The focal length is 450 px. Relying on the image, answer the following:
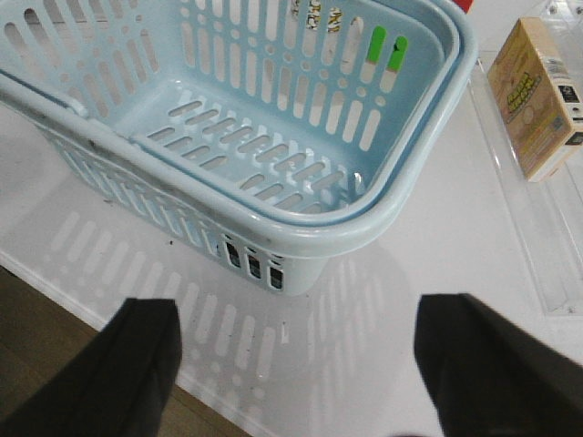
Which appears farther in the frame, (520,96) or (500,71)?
(500,71)

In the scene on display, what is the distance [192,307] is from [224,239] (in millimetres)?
91

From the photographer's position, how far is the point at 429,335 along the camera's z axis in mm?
102

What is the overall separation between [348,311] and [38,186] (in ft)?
1.025

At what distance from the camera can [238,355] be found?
14.36 inches

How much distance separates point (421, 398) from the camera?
359 millimetres

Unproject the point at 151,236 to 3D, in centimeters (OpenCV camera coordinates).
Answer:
(-12.5, 2.6, 41.1)

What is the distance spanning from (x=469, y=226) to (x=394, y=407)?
0.188m

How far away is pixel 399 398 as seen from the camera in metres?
0.358

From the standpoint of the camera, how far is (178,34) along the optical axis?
45.9 cm

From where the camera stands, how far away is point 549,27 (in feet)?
1.556

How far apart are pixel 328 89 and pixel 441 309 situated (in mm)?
333

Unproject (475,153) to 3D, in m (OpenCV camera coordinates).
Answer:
(0.203, -0.059, 0.488)

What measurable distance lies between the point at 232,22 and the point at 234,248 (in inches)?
8.40

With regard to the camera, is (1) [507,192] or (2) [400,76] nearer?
(2) [400,76]

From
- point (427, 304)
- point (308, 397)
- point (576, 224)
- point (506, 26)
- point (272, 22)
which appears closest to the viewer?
point (427, 304)

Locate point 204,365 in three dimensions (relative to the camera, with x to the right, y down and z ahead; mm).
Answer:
(-67, 126, 359)

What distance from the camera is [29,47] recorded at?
336mm

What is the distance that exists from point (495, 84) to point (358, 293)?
0.304m

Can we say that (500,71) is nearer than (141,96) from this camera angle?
No

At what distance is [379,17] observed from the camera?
1.102 feet

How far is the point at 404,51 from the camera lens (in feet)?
1.123

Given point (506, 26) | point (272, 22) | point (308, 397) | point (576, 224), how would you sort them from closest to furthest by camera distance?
point (308, 397) < point (272, 22) < point (576, 224) < point (506, 26)
